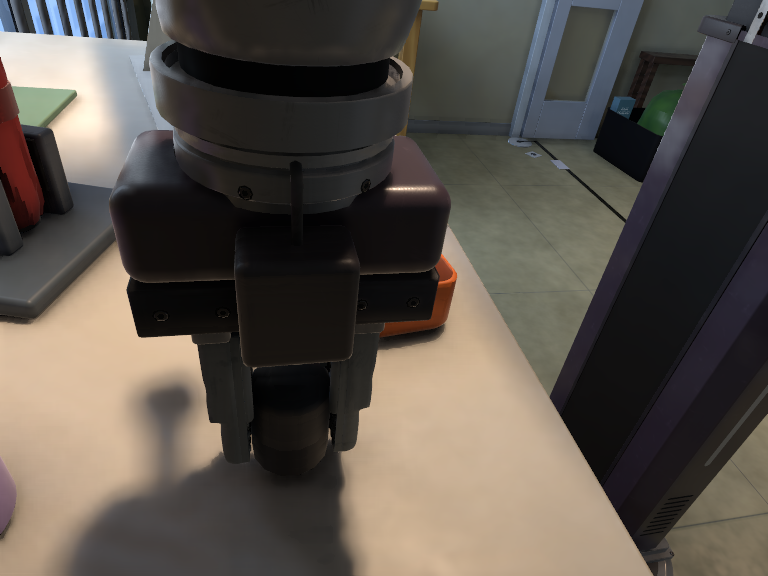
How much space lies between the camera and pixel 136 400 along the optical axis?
10.50 inches

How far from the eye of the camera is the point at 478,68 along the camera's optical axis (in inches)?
104.74

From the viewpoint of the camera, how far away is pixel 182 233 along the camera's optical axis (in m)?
0.14

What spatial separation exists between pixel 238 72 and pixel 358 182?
0.04 m

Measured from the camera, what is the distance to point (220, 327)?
6.35 inches

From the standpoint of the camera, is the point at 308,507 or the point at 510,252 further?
the point at 510,252

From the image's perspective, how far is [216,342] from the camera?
0.575 ft

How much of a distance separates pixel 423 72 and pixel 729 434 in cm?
241.1

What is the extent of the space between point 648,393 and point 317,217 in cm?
60.3

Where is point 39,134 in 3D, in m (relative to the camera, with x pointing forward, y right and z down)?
(0.339, -0.228, -0.102)

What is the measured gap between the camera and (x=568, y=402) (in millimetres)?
788

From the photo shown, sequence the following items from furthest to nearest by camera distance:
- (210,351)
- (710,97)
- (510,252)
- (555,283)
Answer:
(510,252), (555,283), (710,97), (210,351)

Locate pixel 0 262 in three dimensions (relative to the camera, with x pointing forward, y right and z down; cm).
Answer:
(32.4, -24.2, -1.6)

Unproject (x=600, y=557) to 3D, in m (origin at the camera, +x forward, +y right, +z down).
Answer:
(0.225, 0.095, 0.118)

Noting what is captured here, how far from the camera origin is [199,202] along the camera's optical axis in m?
0.14

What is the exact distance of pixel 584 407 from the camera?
74.8cm

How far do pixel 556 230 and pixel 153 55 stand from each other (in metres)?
2.07

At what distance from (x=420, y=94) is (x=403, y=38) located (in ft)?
8.96

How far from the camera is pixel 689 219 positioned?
0.55 meters

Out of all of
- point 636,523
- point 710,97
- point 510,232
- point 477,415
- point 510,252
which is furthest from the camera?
point 510,232

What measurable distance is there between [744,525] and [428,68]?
228.9 cm

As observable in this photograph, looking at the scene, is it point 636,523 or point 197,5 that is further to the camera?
point 636,523

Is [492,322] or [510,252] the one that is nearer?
[492,322]
